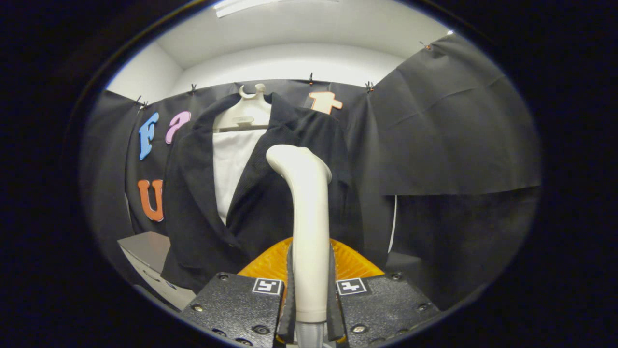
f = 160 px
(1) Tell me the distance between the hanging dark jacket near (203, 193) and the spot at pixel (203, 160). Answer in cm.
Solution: The distance is about 7.0 cm.
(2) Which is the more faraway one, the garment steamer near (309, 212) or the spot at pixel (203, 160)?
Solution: I'd go with the spot at pixel (203, 160).
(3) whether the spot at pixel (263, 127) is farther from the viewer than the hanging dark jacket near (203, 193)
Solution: Yes.
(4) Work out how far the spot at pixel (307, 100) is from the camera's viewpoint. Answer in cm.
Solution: The spot at pixel (307, 100) sits about 78.5 cm away.
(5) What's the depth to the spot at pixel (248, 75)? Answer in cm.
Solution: The camera is 76.6 cm from the spot at pixel (248, 75).
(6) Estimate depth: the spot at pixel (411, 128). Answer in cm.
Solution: I'd estimate 51.2 cm.
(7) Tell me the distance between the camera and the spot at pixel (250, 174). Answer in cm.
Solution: 22.0 cm or so.
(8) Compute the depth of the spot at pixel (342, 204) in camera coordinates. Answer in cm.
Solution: Roughly 24.7 cm from the viewpoint.
